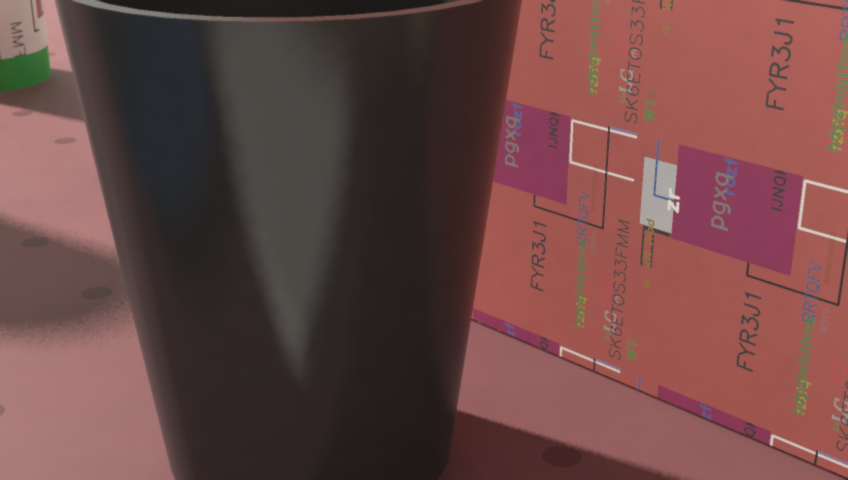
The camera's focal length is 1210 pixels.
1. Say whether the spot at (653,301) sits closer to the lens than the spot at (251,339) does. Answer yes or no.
No.
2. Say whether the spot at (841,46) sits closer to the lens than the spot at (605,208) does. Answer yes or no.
Yes.
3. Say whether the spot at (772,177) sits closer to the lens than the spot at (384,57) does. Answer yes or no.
No.
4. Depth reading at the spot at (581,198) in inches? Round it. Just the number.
12
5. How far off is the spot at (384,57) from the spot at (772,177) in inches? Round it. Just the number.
4
